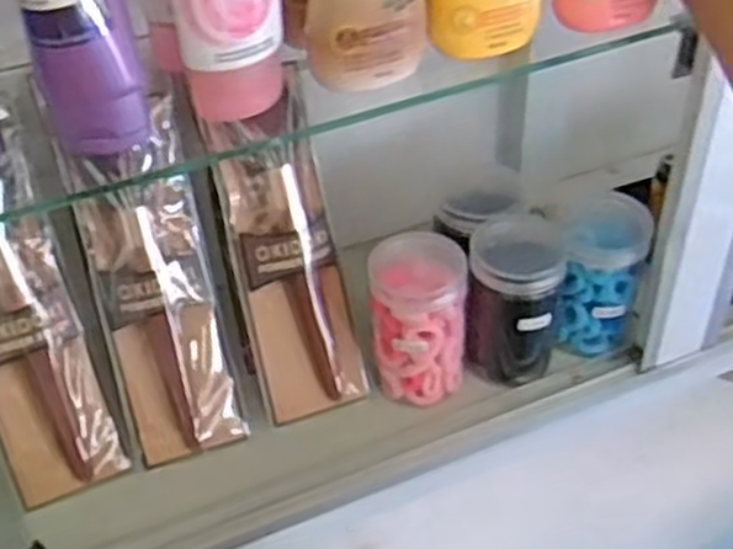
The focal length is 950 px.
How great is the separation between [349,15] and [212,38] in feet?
0.19

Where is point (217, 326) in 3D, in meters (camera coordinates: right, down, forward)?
(-0.083, 0.029, 0.532)

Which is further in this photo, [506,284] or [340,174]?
[340,174]

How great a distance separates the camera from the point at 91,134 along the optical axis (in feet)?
1.30

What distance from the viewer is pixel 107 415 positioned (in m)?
0.52

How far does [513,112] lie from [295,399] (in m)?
0.25

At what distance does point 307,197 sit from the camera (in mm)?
536

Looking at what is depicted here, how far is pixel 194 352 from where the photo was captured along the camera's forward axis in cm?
53.0

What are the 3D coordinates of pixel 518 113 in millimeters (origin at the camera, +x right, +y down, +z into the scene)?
(102, -109, 648)

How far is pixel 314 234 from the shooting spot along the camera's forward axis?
54.0 cm

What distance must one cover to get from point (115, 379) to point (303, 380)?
108 millimetres

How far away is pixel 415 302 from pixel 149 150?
16.4 centimetres

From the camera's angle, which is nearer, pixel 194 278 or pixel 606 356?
pixel 194 278

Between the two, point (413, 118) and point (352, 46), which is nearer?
point (352, 46)

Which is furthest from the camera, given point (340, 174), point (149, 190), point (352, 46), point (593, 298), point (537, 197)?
point (537, 197)

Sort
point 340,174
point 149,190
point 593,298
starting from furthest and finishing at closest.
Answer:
point 340,174
point 593,298
point 149,190

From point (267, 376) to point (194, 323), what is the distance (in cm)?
5.7

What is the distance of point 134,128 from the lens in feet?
1.32

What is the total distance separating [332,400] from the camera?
0.56m

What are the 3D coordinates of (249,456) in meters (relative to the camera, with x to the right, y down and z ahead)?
(-0.069, 0.107, 0.561)

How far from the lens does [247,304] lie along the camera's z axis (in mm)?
540

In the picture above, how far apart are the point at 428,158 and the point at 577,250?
0.458 ft

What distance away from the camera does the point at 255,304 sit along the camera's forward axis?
1.789 feet
